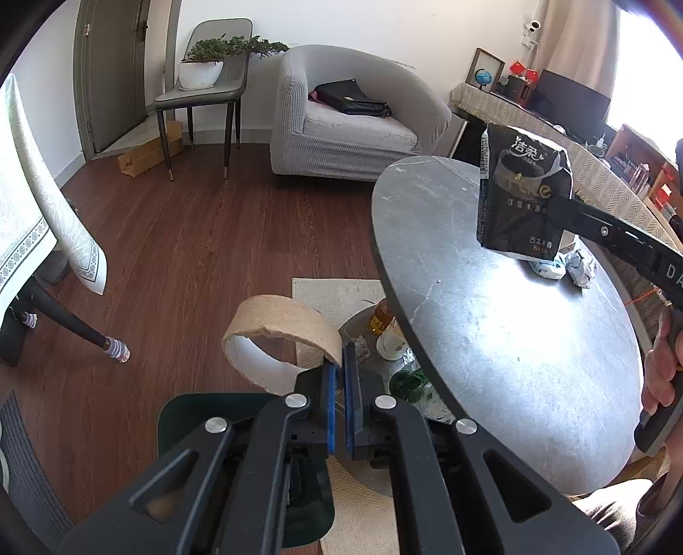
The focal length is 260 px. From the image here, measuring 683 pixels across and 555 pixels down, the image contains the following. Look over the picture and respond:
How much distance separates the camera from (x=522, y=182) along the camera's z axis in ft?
0.365

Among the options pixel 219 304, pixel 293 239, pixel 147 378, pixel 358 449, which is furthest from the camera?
pixel 293 239

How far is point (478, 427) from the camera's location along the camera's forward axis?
0.205ft

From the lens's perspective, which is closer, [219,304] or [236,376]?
[236,376]

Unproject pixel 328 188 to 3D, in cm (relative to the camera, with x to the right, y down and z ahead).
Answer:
(-5.3, -45.3, 119.8)

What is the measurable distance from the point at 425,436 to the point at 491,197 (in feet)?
0.413

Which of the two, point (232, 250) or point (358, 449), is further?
point (232, 250)

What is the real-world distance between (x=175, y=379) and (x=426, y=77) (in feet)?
6.236

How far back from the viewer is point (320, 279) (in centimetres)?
83.9

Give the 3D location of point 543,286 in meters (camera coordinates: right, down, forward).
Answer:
(0.203, 0.004, 0.204)

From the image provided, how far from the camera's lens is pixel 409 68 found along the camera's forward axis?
1136 mm

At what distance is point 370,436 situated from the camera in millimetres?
68

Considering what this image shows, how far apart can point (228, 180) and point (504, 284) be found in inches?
48.61

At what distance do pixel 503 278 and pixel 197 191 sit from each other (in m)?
1.209

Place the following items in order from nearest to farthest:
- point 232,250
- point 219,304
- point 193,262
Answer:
point 219,304 < point 193,262 < point 232,250

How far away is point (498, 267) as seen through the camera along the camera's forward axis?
20.1 centimetres

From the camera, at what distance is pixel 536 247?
0.122m

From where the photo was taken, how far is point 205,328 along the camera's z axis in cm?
64.9

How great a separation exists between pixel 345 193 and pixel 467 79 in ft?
3.944

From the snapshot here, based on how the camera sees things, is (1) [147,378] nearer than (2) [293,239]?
Yes

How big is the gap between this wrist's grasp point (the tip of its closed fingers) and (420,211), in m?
0.159

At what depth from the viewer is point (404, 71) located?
988mm

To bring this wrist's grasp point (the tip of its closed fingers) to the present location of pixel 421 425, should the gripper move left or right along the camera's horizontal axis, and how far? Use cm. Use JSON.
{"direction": "right", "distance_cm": 2.4}

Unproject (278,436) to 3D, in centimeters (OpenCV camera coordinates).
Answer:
(-1.7, 4.2, 6.2)

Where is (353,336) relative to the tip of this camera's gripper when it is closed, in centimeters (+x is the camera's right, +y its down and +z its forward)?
(3.3, 8.5, 44.5)

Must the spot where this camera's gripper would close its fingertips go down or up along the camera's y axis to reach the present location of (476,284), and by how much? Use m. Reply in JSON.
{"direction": "up", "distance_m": 0.034}

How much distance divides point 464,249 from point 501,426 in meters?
0.145
